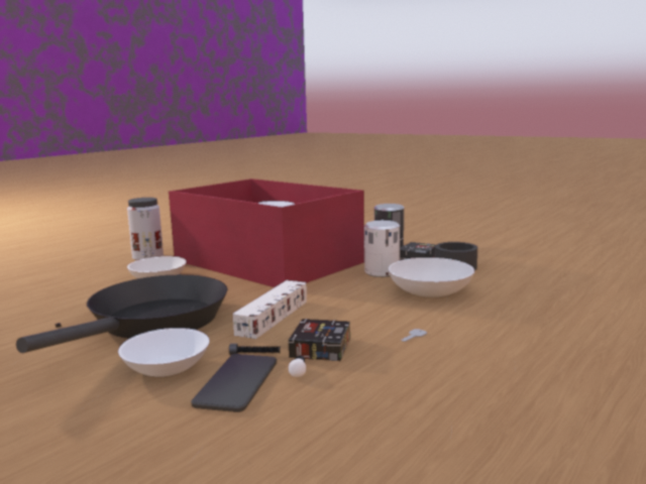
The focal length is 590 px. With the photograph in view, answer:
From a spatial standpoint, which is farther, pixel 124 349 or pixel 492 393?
pixel 124 349

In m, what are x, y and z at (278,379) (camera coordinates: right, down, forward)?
(-0.061, 0.189, 0.814)

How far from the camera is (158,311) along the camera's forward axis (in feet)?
3.548

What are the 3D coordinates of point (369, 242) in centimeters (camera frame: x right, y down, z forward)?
(9.9, 0.1, 125.3)

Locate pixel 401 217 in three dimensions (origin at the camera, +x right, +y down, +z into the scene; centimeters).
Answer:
(19.1, -6.0, 145.2)

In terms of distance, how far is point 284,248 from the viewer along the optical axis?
1.172 metres

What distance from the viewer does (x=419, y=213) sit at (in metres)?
1.945

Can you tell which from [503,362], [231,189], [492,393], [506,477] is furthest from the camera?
[231,189]

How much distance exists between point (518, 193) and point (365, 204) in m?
0.620

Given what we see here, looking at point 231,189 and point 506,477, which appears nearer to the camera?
point 506,477

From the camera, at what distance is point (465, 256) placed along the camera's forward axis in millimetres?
1271

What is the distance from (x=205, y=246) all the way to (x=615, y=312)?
0.839m

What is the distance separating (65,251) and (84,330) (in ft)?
2.493

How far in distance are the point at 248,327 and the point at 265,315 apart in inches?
1.50

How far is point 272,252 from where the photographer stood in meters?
1.195

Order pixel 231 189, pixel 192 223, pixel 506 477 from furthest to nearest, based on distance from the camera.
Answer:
1. pixel 231 189
2. pixel 192 223
3. pixel 506 477

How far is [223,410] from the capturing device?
2.406ft

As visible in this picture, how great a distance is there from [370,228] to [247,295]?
0.292m

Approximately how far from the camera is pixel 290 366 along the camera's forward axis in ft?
2.668

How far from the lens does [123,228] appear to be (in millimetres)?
1824

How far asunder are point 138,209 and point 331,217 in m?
0.473

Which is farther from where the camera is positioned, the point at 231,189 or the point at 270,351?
the point at 231,189

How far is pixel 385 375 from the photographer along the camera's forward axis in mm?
818
